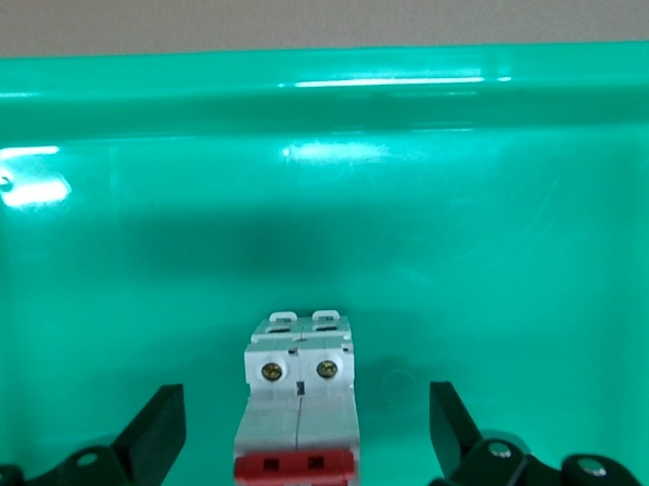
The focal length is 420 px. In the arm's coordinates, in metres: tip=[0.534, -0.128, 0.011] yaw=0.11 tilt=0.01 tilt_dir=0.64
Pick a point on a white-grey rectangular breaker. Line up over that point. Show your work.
White-grey rectangular breaker: at (297, 411)
Going straight down, the gripper lands at: (306, 390)
Offset right in the picture ≈ -0.001 m
Offset up in the picture ≈ 0.007 m (as if seen from straight overhead; perspective puts the point's pixel below the landing spot)
Picture right, in the arm's axes = (cos(yaw), sin(yaw)) = (cos(0.11), sin(0.11)) = (0.994, 0.110)
Picture up, in the arm's axes = (-sin(yaw), cos(yaw)) = (-0.110, 0.994)
Move = offset right * picture right + offset up * picture up = -0.001 * (0.994, 0.110) + 0.007 * (-0.110, 0.994) = (-0.002, 0.007) m
New position = tip + move = (0.534, -0.128) + (-0.002, 0.007) = (0.532, -0.121) m
Distance to move = sqrt((-0.002)^2 + 0.007^2) = 0.007 m
Lined up to begin with (within 0.02 m)? 0.007 < 0.02, so yes
